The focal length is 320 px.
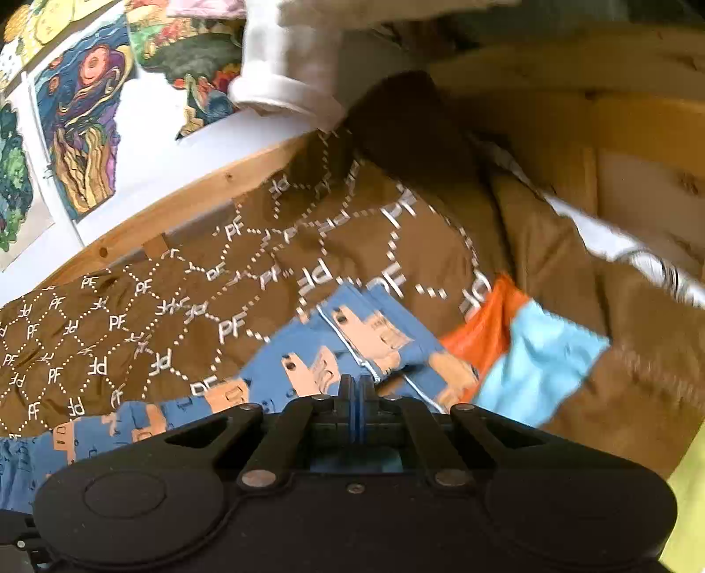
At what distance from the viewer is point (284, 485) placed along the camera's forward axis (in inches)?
2.12

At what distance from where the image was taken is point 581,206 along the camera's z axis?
0.282 metres

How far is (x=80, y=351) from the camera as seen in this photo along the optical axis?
0.384m

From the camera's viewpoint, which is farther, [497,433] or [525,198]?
[525,198]

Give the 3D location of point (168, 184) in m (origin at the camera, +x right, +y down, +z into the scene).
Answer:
(-0.355, -0.230, 0.524)

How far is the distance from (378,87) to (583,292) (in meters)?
0.355

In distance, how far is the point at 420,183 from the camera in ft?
1.012

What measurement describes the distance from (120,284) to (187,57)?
0.429m

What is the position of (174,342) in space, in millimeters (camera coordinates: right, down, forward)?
(-204, 41, 330)

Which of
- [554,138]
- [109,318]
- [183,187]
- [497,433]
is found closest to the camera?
[497,433]

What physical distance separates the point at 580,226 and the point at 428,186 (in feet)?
0.515

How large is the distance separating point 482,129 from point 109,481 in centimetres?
46.4

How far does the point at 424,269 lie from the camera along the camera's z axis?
256mm

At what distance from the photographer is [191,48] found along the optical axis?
40.5 centimetres

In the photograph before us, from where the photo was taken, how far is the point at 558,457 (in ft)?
0.186

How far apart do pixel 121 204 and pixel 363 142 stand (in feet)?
1.637

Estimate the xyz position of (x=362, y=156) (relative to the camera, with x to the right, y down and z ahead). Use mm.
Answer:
(8, -166, 342)

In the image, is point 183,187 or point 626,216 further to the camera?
point 183,187

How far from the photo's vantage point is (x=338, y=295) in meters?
0.273

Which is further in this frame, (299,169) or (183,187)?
(183,187)

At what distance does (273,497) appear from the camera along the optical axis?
5.1cm

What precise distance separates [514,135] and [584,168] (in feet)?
0.339

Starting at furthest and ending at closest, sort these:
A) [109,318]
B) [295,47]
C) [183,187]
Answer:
[183,187], [109,318], [295,47]
